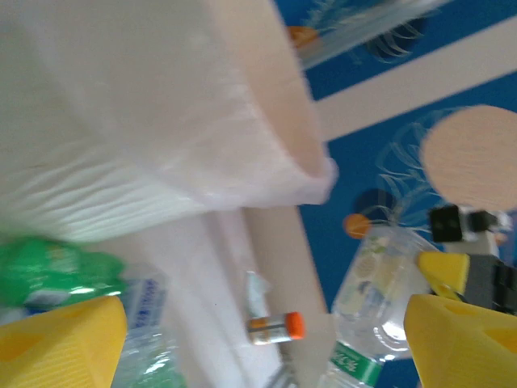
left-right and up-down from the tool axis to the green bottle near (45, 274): Left: 19 cm / down: 11 cm
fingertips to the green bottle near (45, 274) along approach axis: 15 cm
